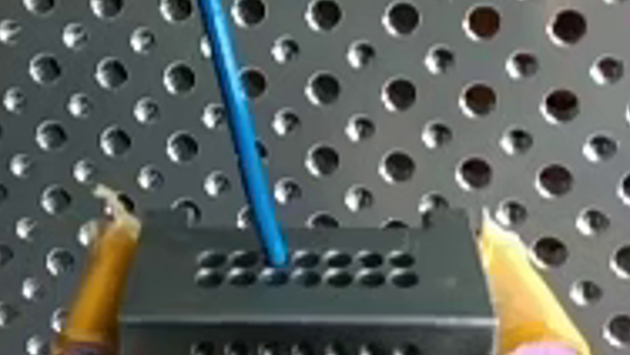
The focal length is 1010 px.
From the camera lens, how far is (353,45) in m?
0.258

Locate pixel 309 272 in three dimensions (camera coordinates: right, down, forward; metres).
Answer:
(-0.001, 0.010, 0.110)

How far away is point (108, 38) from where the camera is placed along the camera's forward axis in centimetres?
27.2

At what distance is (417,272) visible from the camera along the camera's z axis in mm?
110

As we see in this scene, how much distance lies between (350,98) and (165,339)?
6.50 inches

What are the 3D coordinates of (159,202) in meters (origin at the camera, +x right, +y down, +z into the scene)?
(-0.044, 0.007, 0.287)

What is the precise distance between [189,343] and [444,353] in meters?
0.026

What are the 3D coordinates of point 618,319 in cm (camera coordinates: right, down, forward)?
(8.1, 3.8, 27.4)

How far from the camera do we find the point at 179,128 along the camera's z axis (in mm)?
277

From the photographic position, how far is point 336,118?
266 mm

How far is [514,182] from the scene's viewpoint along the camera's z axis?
262mm

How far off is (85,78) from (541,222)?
5.10 inches

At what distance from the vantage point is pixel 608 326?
27.2 cm

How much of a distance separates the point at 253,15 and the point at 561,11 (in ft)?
0.261

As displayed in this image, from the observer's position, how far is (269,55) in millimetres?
264

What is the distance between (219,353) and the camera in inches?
4.20

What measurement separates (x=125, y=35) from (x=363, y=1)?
66mm

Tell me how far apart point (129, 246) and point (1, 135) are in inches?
7.36
